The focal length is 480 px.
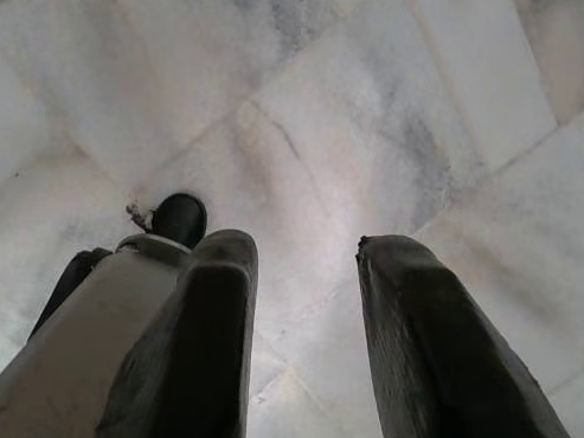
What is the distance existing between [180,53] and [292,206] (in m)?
0.242

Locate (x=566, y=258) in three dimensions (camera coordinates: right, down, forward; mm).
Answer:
(392, 57, 696)

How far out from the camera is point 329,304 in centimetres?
66.4

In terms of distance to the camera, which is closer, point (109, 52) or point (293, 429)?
point (109, 52)

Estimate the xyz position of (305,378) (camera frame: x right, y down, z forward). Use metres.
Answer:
(0.017, 0.225, 0.675)

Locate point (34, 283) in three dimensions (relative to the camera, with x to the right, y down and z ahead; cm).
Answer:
(-34.2, 8.6, 61.7)

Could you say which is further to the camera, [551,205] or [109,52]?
[551,205]

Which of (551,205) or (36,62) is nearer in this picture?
(36,62)

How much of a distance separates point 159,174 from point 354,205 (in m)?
0.263

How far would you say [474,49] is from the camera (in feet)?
2.087

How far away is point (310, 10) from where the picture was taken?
1.994 feet

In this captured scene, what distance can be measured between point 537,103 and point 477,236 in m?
0.194

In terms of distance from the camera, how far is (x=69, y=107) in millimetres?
591

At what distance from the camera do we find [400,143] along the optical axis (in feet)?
2.115

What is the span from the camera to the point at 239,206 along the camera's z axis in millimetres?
632

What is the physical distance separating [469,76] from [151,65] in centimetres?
41.6

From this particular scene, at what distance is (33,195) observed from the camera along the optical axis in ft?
1.975

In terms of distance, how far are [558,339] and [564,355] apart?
0.093 ft

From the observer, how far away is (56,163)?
59.9cm

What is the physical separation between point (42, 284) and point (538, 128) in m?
0.701

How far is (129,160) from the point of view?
60.8cm
